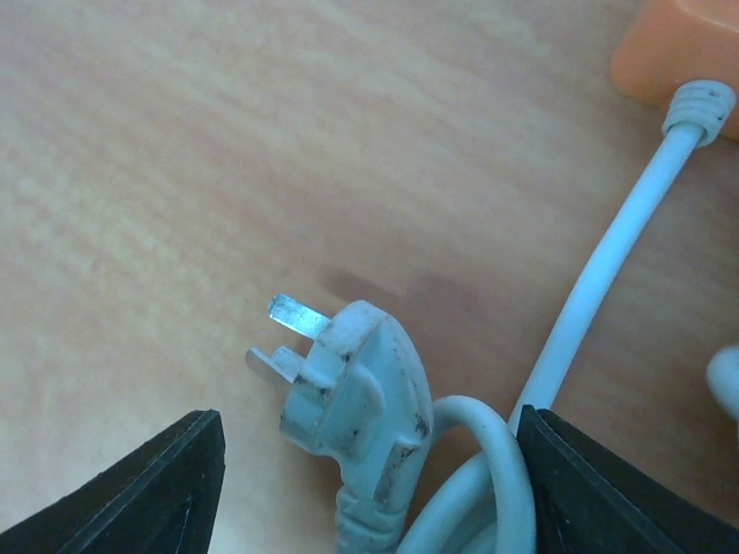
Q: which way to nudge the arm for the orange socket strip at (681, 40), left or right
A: Right.
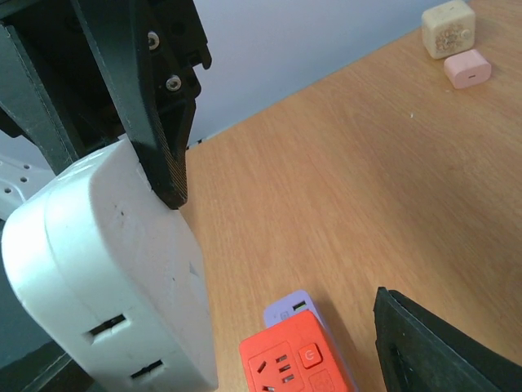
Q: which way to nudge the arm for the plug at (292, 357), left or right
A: Right.
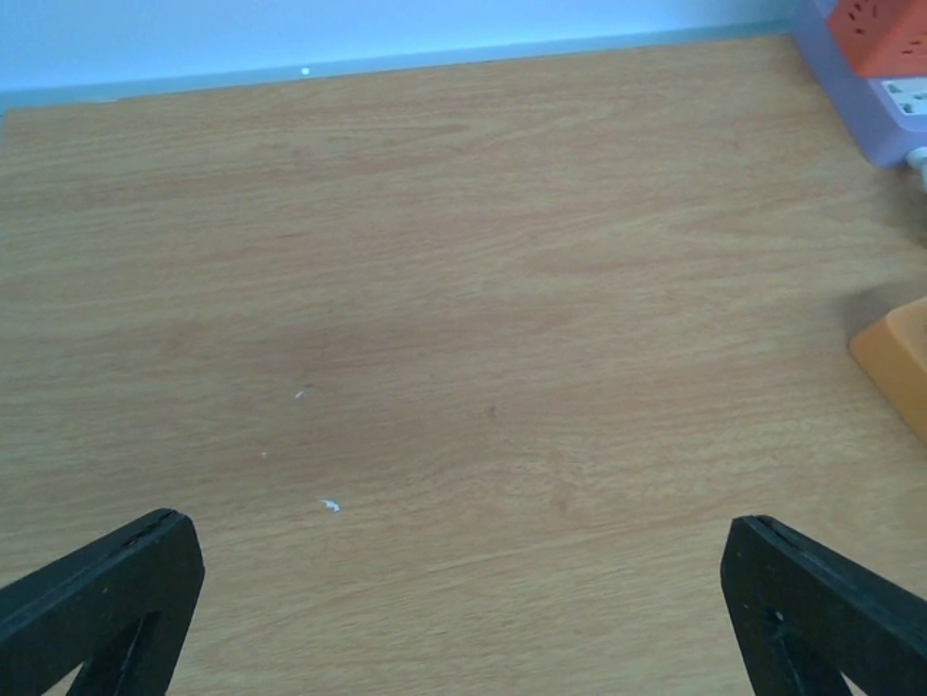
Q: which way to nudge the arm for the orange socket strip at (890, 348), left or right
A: Right.
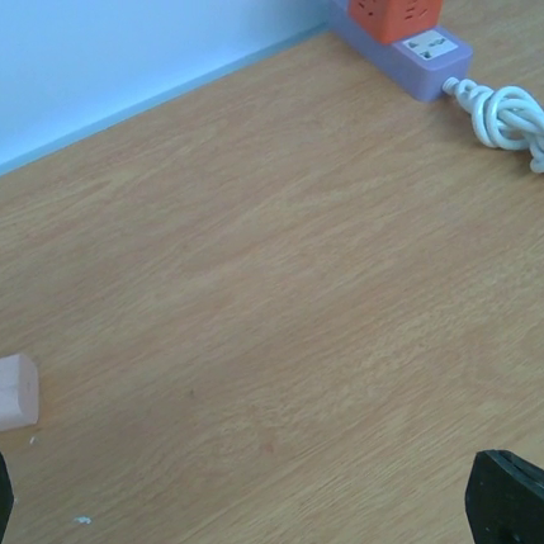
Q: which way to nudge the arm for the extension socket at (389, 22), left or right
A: Right.
